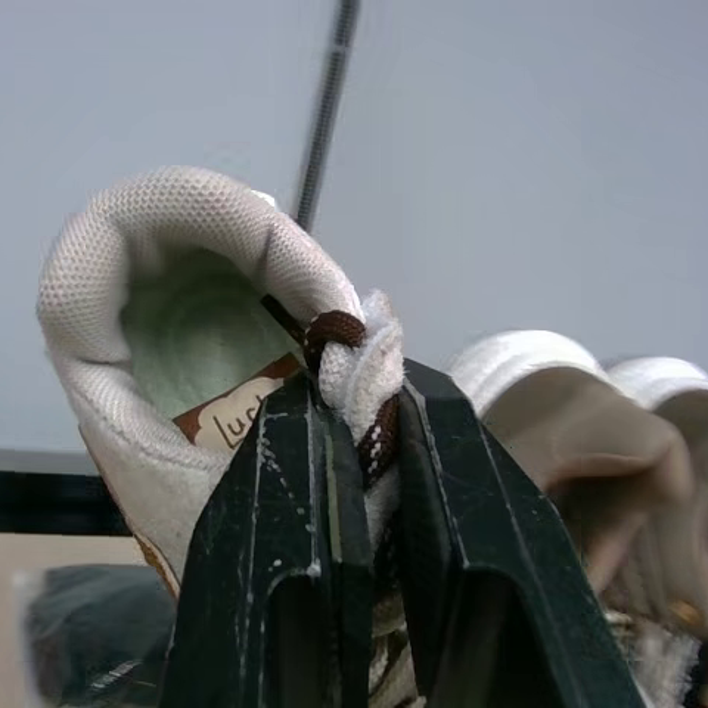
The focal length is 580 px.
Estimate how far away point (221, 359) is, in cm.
11.8
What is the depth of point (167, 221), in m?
0.09
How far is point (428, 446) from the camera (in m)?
0.07
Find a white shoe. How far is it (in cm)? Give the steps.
Location: (177, 244)
Endpoints: (79, 427), (343, 273)
Span in the image = sqrt((343 - 79)^2 + (427 - 273)^2) = 306 px
Real span: about 5.2 cm
Depth = focal length * real span / span in the image = 580 * 5.2 / 306 = 9.9 cm
